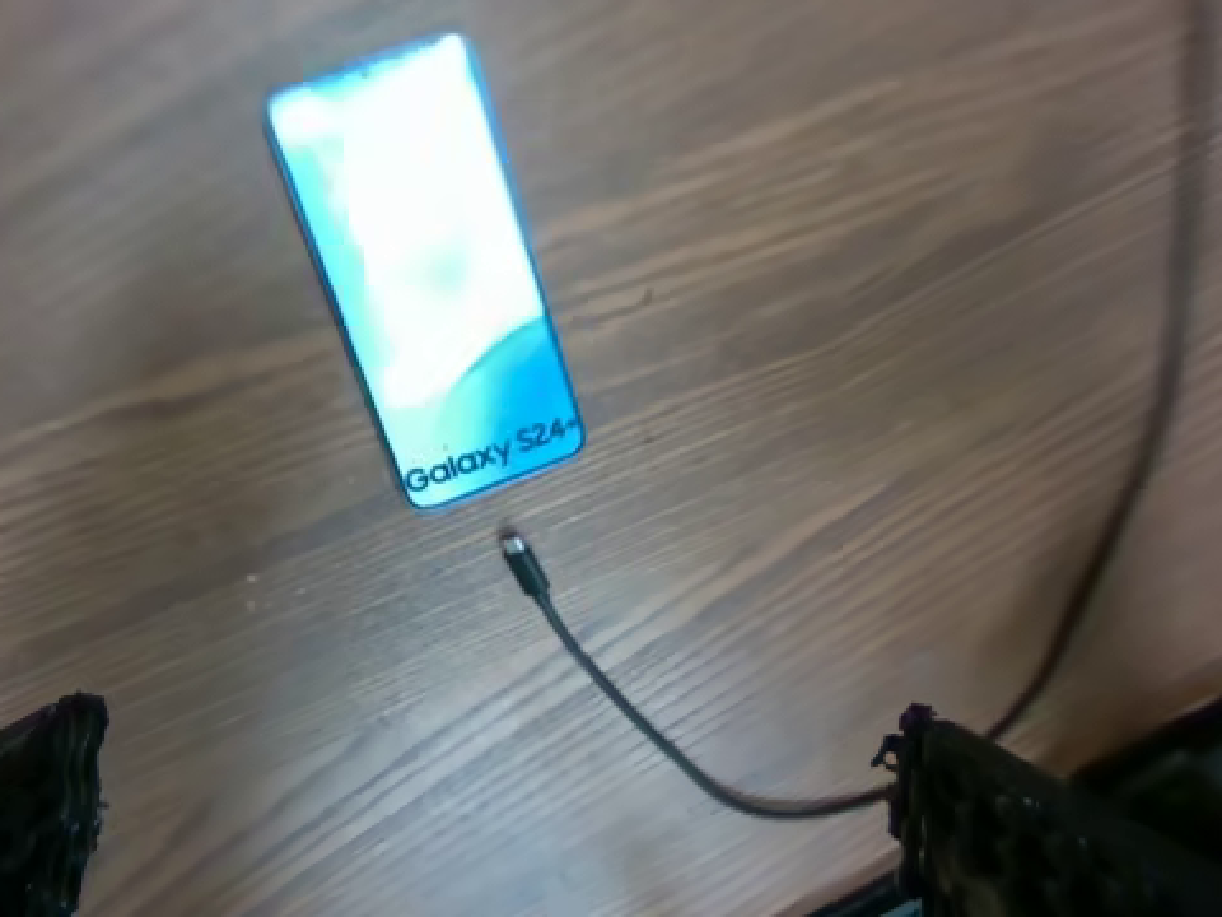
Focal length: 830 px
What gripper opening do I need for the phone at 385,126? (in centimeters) 7.2 centimeters, roughly.
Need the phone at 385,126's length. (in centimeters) Roughly 15.5 centimeters at its longest.
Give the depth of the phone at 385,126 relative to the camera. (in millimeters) Roughly 282 millimeters.
